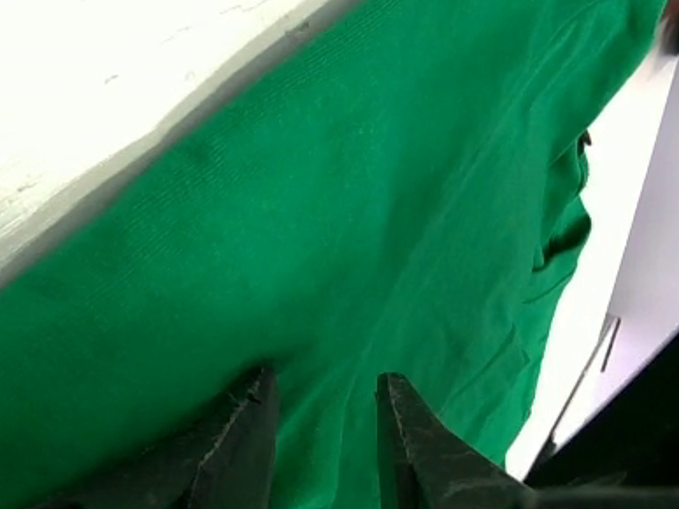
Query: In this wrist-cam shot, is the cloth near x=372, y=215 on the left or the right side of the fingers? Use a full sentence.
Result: The lateral correction needed for the cloth near x=372, y=215 is to the right.
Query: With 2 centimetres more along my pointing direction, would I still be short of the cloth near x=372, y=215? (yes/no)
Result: Yes
